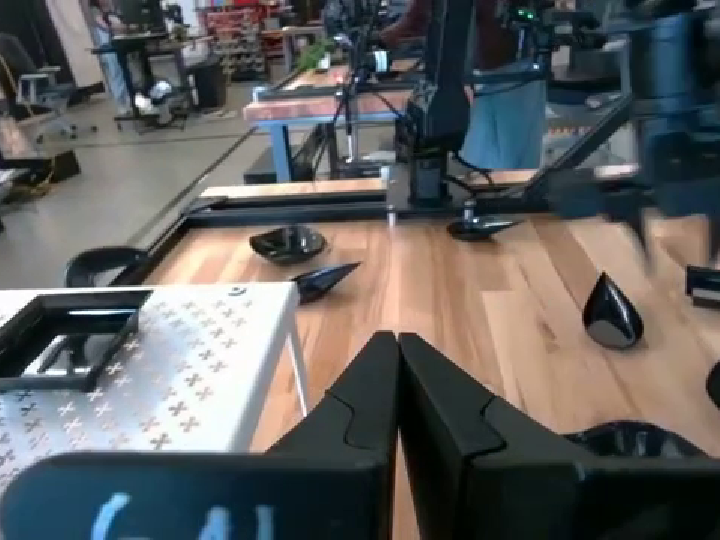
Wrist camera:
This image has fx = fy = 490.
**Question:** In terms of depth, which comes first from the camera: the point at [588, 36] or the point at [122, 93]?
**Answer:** point at [588, 36]

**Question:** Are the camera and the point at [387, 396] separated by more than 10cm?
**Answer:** no

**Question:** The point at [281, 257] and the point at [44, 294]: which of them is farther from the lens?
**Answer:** point at [281, 257]

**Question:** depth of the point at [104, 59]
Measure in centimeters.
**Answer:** 553.2

